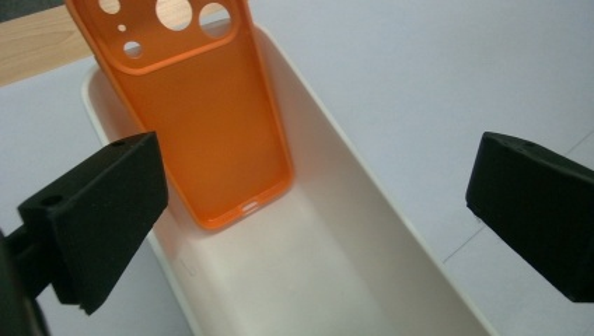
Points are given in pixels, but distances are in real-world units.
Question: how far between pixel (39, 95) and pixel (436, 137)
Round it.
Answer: 0.32 metres

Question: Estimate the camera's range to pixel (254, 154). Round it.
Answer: 0.20 metres

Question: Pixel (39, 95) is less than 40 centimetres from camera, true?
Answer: yes

